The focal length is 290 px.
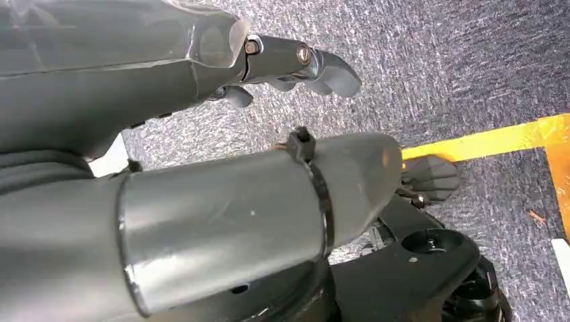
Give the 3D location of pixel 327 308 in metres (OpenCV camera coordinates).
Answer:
(0.019, 0.073, 0.142)

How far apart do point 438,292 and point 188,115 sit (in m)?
0.835

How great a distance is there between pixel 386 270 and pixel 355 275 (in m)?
0.023

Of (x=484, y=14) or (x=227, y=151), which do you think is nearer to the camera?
(x=484, y=14)

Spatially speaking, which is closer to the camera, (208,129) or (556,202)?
(556,202)

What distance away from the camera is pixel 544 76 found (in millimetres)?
459

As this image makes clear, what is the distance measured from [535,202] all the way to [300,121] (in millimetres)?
480

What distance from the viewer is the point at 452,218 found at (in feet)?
1.861

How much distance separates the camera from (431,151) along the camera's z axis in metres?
0.562

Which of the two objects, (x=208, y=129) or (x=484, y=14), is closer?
(x=484, y=14)

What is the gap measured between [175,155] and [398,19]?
743 mm

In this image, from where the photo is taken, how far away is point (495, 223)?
0.534 meters

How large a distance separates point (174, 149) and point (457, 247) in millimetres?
879

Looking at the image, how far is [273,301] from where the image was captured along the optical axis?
0.128 metres

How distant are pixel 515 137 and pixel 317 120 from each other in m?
0.375

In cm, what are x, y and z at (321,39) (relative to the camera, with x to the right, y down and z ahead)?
(6.9, -27.0, 62.7)

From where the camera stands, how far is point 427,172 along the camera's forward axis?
1.832 feet

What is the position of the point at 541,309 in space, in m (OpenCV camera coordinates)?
(0.463, 0.271, 0.525)

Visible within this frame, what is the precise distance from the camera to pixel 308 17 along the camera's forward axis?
24.88 inches

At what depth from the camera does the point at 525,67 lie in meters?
0.468

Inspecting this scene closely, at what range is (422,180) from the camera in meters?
0.562
